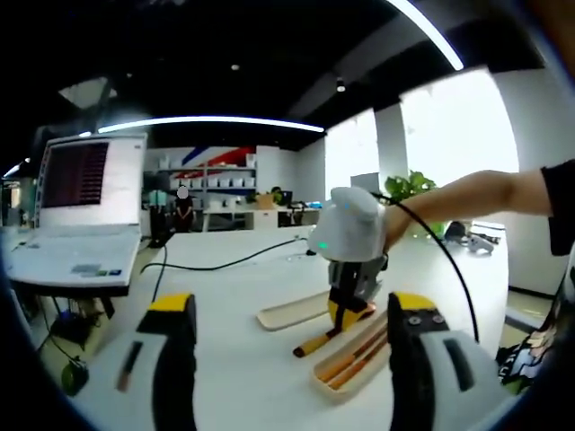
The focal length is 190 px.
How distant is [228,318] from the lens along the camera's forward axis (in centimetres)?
25.9

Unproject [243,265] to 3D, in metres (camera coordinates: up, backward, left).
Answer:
(-0.149, -0.516, 0.142)

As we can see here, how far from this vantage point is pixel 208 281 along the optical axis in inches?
15.40

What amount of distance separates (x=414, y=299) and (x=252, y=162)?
5019 mm

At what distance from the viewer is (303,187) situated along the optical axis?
5.062 m

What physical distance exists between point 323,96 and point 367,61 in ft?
3.917

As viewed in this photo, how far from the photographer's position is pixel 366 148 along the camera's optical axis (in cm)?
309.3

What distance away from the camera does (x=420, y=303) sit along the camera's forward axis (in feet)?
0.251

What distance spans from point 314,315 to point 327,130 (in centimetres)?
440.1

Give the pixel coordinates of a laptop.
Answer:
[76,224]

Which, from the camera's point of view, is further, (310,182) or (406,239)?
(310,182)

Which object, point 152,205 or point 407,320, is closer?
point 407,320

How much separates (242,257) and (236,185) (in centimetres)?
428.1

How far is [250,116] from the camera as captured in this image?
3.570 meters

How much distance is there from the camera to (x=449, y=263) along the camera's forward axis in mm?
420

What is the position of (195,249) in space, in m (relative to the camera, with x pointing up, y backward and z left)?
(-0.138, -0.651, 0.378)

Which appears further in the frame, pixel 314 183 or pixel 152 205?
pixel 314 183

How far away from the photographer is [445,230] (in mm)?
691
